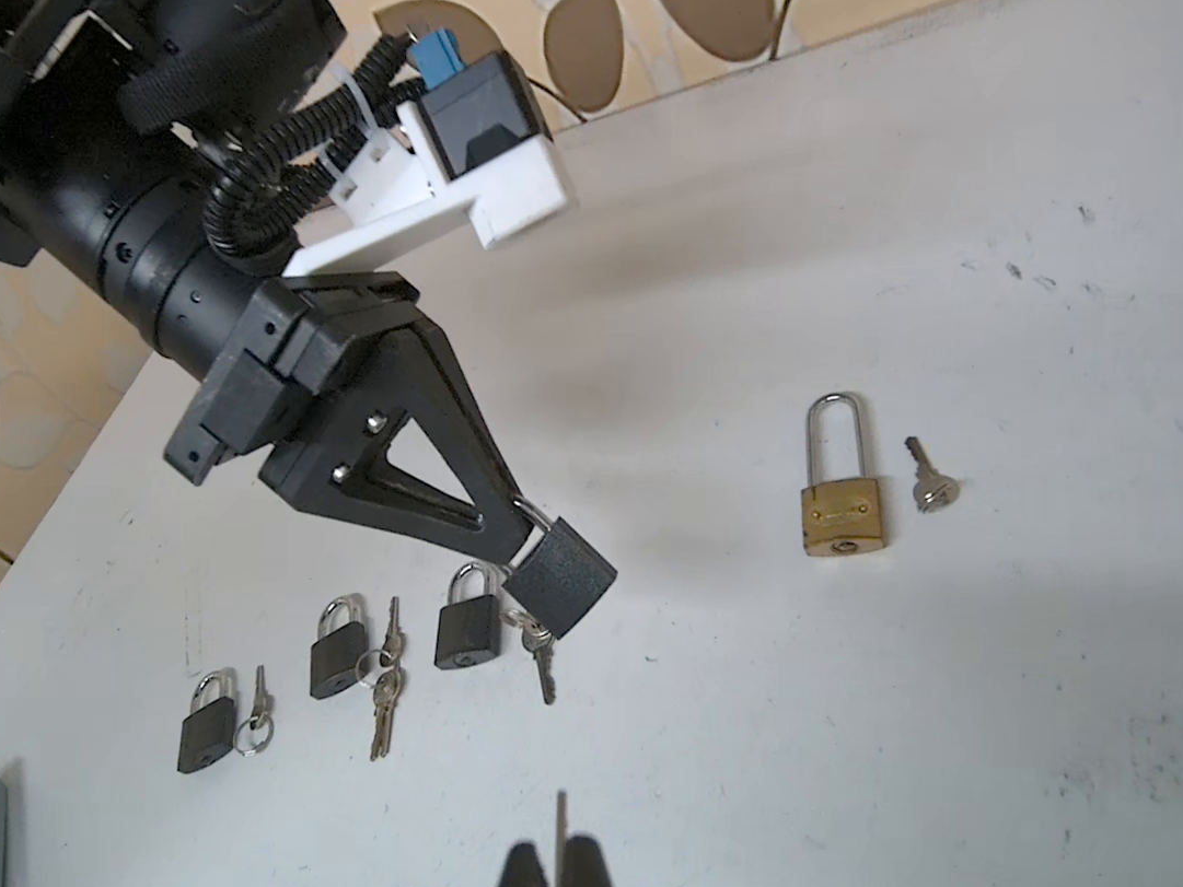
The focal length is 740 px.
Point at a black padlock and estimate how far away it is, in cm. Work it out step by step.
Location: (566, 585)
Edge pixels: (512, 598), (575, 531)
Size in pixels = sqrt((575 - 512)^2 + (598 - 531)^2) = 92 px
Real size ≈ 3.1 cm
Distance = focal length * real size / size in pixels = 740 * 3.1 / 92 = 24.9 cm
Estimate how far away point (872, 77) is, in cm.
44.3
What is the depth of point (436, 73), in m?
0.21
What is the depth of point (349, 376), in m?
0.23
